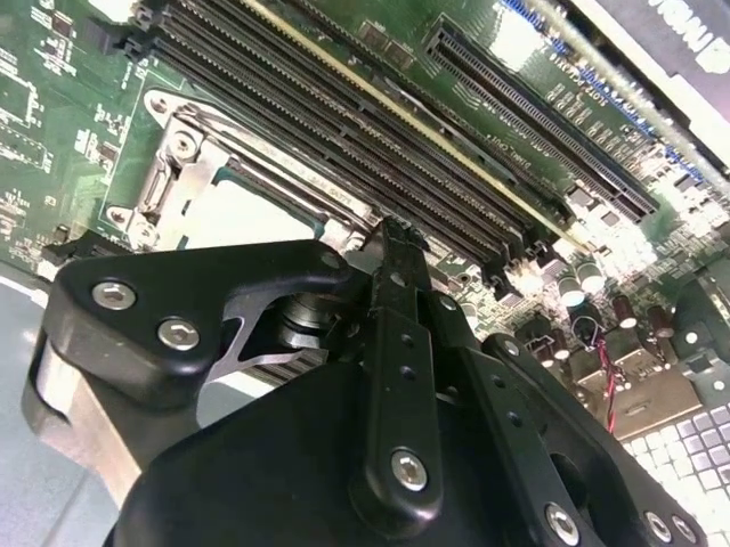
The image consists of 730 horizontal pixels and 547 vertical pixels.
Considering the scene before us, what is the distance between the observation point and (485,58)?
11.9 cm

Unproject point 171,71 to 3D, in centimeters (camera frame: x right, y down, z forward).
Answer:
(-5.9, -6.2, 13.9)

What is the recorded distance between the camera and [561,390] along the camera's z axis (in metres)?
0.105

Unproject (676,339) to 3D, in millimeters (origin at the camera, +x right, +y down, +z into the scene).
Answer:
(124, 27, 176)

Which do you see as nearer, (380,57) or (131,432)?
(131,432)

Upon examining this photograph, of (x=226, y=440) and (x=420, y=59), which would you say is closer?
(x=226, y=440)

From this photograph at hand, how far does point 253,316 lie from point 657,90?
0.079m

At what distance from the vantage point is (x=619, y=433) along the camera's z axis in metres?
0.181

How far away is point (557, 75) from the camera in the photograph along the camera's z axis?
0.418 feet

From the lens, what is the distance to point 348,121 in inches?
5.56

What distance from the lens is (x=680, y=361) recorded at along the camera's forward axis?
0.170m

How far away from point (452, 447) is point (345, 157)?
100 mm

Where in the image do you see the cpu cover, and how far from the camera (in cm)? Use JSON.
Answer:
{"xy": [184, 171], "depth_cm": 15.4}

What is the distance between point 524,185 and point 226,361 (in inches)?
4.33

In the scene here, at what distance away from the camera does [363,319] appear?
0.105m

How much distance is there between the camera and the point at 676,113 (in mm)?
65

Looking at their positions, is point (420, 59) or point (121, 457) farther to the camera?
point (420, 59)

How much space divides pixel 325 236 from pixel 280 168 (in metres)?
0.029
